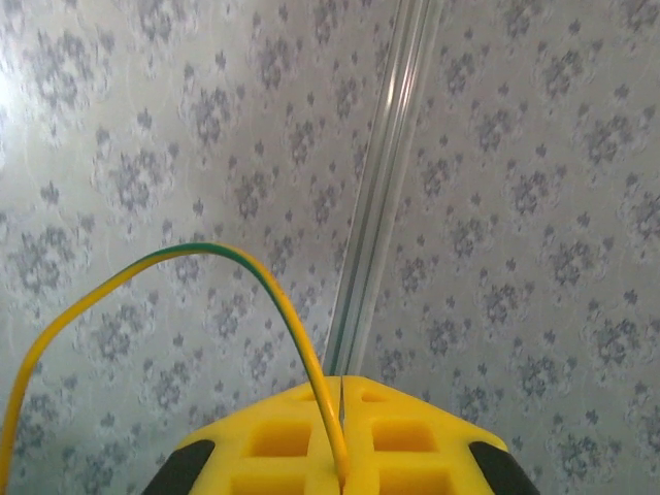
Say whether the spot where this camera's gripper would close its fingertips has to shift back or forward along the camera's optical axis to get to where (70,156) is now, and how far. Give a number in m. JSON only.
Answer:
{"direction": "forward", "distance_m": 0.187}

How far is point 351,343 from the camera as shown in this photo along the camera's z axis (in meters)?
0.574

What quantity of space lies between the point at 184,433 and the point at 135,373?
104 mm

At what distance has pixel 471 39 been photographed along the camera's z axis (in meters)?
0.486

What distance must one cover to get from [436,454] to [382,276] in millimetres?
505

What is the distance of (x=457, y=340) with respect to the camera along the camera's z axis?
0.498m

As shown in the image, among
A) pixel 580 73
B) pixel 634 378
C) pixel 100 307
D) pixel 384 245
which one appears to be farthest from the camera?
pixel 384 245

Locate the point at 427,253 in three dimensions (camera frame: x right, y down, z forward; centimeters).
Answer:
(11.9, 0.6, 52.3)

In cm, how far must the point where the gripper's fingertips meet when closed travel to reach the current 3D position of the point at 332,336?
49.2

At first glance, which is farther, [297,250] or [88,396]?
[297,250]

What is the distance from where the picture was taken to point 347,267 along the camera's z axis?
56.2 cm

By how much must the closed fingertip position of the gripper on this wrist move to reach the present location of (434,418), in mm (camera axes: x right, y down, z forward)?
(16, -5, -22)

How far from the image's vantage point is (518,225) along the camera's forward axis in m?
0.456

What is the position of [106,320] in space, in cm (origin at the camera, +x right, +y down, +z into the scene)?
(-18.7, 5.9, 32.8)

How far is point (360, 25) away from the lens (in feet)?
1.537

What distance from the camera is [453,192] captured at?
0.502 metres

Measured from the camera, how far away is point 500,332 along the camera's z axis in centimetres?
46.7

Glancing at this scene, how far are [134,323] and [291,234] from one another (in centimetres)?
19.0

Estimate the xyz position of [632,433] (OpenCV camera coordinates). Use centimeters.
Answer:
(29.0, 18.1, 39.0)

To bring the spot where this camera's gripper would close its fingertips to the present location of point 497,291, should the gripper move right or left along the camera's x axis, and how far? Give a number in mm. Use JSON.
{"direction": "right", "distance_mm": 188}

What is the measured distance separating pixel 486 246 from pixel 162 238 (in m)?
0.352

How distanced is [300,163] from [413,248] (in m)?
0.189

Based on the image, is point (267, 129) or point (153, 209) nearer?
point (153, 209)

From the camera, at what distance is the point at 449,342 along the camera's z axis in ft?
1.657

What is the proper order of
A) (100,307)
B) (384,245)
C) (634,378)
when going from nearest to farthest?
(100,307), (634,378), (384,245)

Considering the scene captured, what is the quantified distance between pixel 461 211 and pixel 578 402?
9.50 inches

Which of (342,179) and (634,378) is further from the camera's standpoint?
(342,179)
